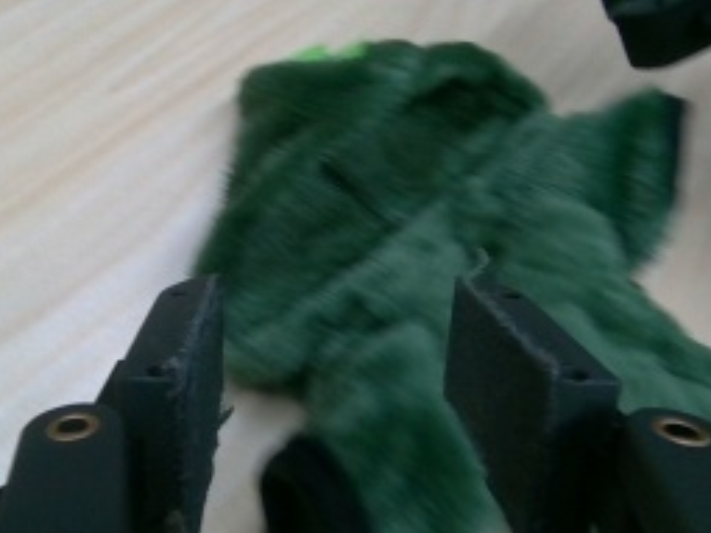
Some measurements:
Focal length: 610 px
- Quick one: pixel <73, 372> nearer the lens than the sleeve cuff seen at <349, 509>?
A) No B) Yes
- A)
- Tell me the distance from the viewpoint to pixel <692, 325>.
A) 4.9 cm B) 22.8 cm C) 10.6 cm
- B)
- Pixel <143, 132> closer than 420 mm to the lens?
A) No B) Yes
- B)
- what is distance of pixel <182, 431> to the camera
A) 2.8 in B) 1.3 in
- A)
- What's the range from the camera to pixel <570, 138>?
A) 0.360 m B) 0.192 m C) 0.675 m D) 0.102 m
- B)
